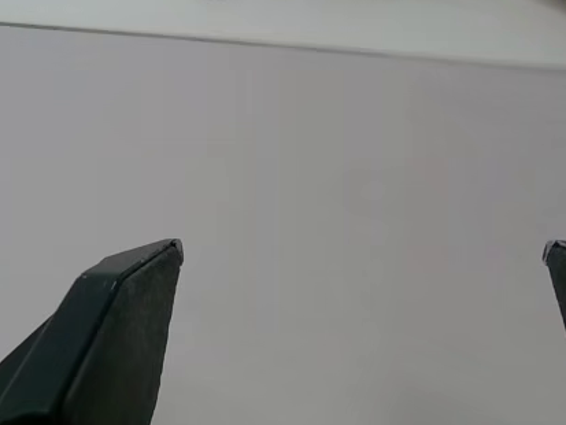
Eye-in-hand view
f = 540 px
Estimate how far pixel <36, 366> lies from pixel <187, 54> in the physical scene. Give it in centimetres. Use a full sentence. The segment joining pixel <187, 54> and pixel <36, 366> has a length of 27.3 cm.
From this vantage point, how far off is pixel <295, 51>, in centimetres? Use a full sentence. Pixel <295, 51> is at a depth of 32.9 cm.
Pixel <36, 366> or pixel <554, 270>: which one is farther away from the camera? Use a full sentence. Of pixel <36, 366> and pixel <554, 270>, the more distant from the viewpoint is pixel <554, 270>.
